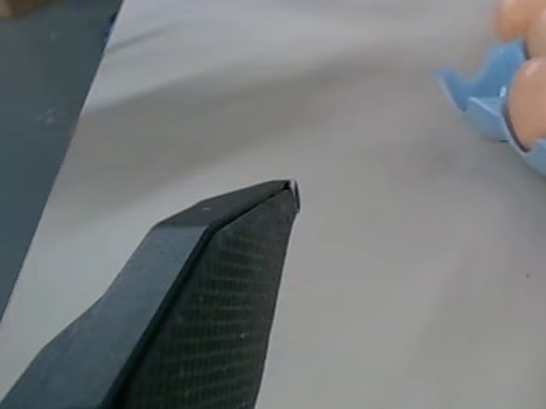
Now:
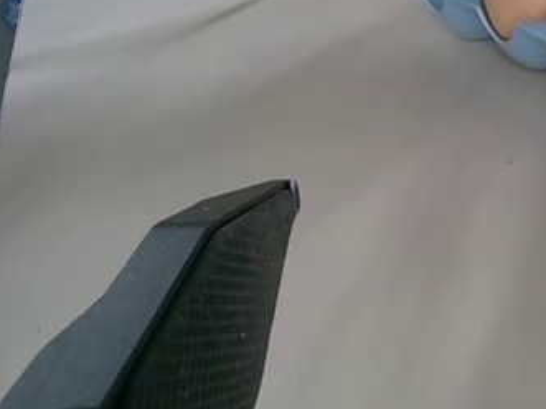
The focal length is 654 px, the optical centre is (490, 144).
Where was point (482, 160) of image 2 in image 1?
[484, 272]
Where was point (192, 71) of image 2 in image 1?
[233, 144]
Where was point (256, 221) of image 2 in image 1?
on the gripper
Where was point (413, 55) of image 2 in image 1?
[441, 149]
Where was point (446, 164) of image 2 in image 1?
[448, 271]
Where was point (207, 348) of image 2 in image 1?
on the gripper
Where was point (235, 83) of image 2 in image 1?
[269, 160]
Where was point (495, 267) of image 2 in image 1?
[473, 392]
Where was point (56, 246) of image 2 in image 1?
[73, 308]
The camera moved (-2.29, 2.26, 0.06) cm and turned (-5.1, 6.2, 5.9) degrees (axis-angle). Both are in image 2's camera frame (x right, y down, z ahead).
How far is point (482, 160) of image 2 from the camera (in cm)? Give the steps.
Same point in image 1: (484, 272)
Lens distortion: small
Corrected for the turn = (484, 272) rotated by (5.1, -6.2, -5.9) degrees = (424, 217)
Disparity in x = 424 - 482 = -58 px
Pixels from centre = 424 - 490 = -66 px
Depth = (focal length × move right - pixels from centre × move ahead) / disparity = (654 × (-2.29) - (-66) × 0.06) / (-58) = (-1497.66 - (-3.96)) / (-58) = -1493.7 / (-58) = 25.8 cm
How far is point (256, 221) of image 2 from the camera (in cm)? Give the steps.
Same point in image 1: it moves with the camera, so can't triangulate
Depth ≈ 8.7 cm
